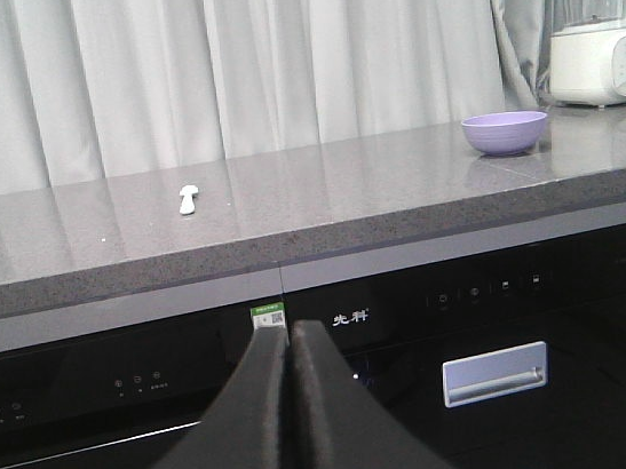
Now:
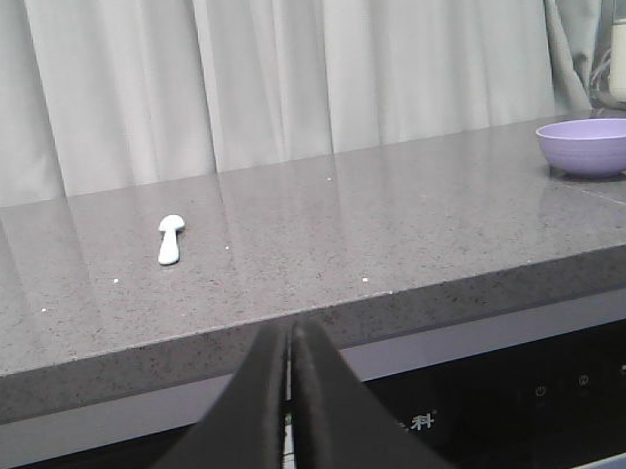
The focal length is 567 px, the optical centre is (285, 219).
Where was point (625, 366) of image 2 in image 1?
[505, 283]
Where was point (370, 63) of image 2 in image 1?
[349, 70]
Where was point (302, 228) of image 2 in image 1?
[284, 192]
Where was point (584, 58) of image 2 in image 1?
[530, 65]
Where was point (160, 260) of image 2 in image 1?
[181, 212]
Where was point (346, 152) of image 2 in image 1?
[330, 142]
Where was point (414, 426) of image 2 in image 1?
[354, 318]
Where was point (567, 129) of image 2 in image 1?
[483, 120]
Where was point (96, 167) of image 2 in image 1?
[129, 155]
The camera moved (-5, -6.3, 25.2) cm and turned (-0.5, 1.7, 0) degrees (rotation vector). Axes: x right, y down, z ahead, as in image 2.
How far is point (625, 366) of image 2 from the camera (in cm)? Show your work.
In image 1: (505, 283)
Lens distortion: small
Without the rotation = (505, 283) rotated by (0.5, -1.7, 0) degrees = (486, 277)
Disparity in x = 486 − 625 = -139 px
Pixels from centre = 486 − 285 = 201 px
Depth = (focal length × move right − pixels from centre × move ahead) / disparity = (567 × (-5) − 201 × 25.2) / (-139) = (-2835 − 5065.2) / (-139) = -7900.2 / (-139) = 56.8 cm
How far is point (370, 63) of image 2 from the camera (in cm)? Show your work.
In image 1: (349, 70)
Lens distortion: small
Without the rotation = (349, 70) rotated by (0.5, -1.7, 0) degrees = (332, 65)
Disparity in x = 332 − 370 = -38 px
Pixels from centre = 332 − 285 = 47 px
Depth = (focal length × move right − pixels from centre × move ahead) / disparity = (567 × (-5) − 47 × 25.2) / (-38) = (-2835 − 1184.4) / (-38) = -4019.4 / (-38) = 105.8 cm
